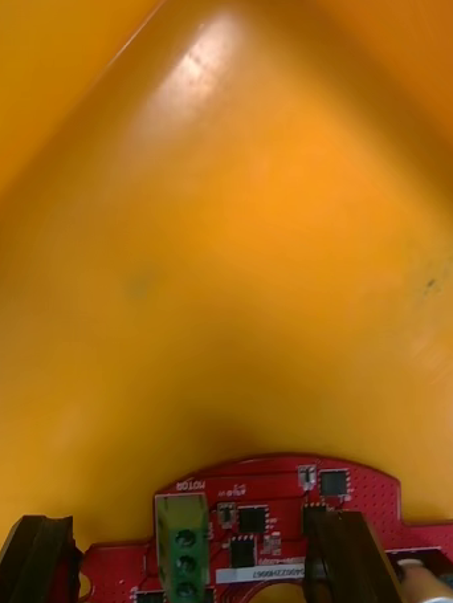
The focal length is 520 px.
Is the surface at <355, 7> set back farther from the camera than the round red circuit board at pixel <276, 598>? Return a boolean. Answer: false
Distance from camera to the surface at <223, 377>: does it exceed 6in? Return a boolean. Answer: false
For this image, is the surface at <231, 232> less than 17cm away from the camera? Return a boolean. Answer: true
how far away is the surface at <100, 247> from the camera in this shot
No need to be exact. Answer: 10cm
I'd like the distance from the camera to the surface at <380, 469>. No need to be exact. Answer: 12cm
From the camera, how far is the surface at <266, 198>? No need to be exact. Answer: 10cm
